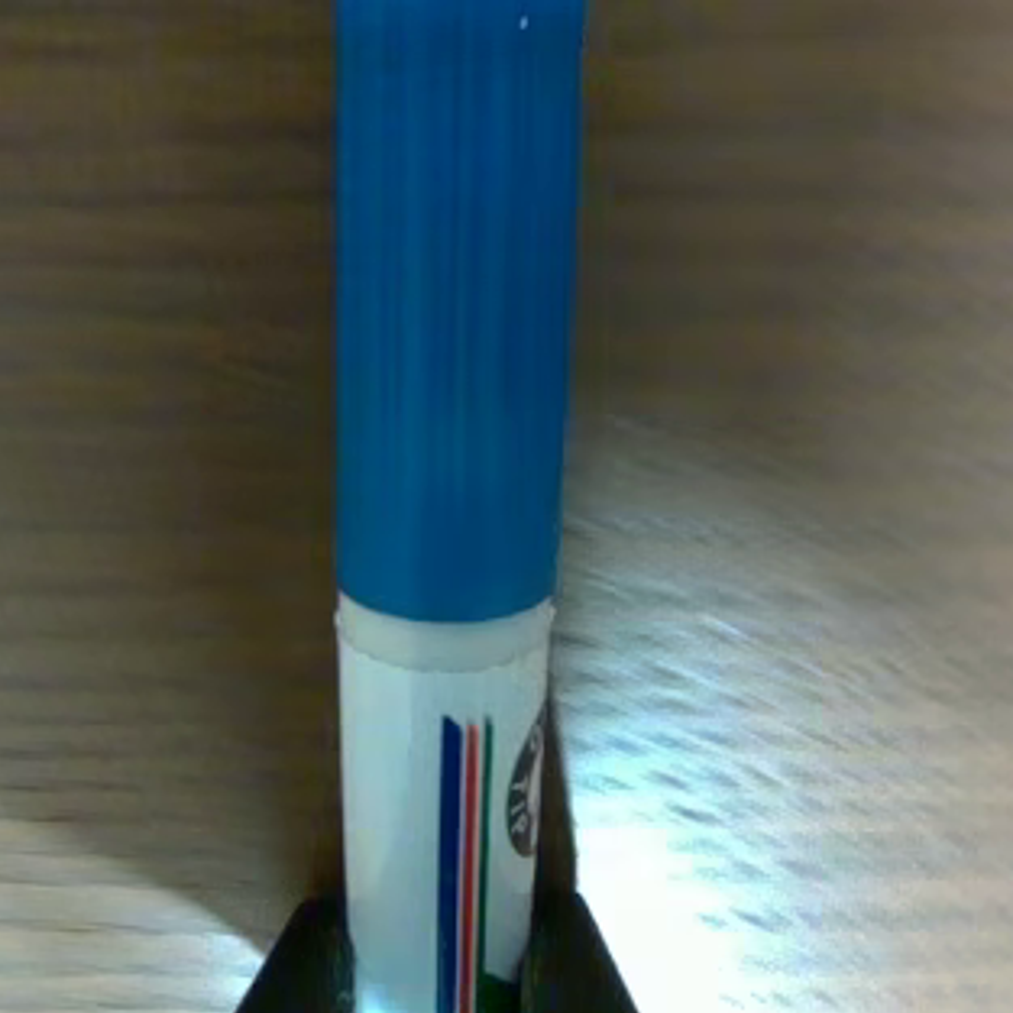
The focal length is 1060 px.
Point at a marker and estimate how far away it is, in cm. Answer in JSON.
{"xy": [454, 66], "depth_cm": 6.0}
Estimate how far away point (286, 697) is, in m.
0.087
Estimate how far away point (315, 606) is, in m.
0.084
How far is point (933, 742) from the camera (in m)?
0.091
